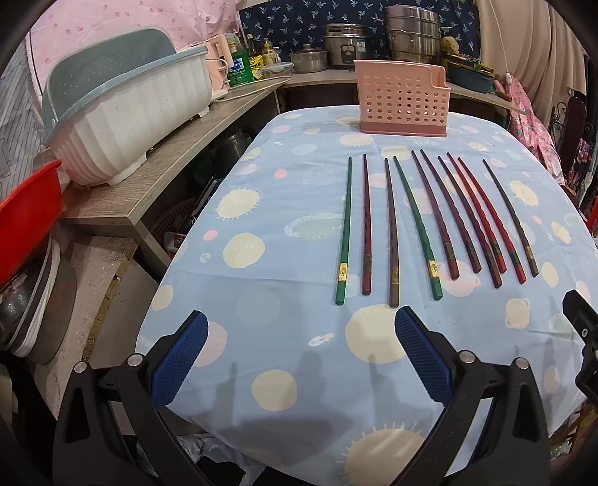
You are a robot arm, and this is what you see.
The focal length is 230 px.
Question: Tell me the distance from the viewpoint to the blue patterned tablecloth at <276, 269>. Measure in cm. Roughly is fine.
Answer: 22 cm

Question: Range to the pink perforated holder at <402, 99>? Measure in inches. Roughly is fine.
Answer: 13 in

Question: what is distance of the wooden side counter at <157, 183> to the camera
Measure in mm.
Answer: 269 mm

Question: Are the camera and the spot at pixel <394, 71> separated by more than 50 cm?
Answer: No

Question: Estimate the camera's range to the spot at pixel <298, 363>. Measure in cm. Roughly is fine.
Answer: 16 cm

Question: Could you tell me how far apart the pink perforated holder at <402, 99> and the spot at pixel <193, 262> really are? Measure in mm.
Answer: 427 mm

